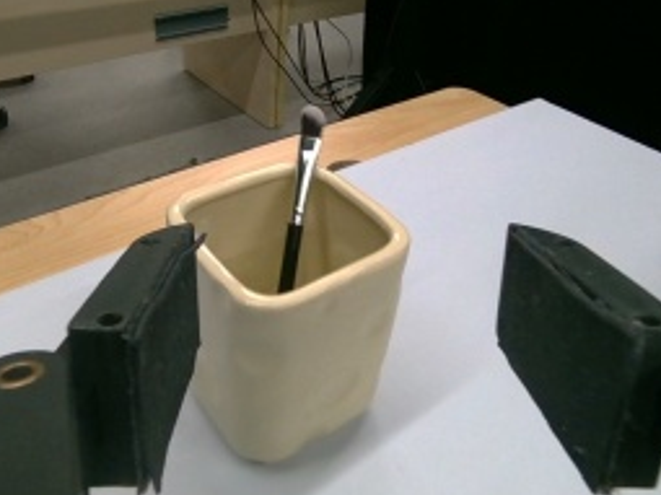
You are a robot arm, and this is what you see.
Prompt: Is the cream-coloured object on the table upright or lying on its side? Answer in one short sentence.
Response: It is upright.

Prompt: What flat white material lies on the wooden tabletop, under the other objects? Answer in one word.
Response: Paper

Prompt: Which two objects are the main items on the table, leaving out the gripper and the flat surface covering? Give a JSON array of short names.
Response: ["cup", "brush"]

Prompt: Depth to the cup at (296, 312), please. In cm, please.
Response: 19.5 centimetres

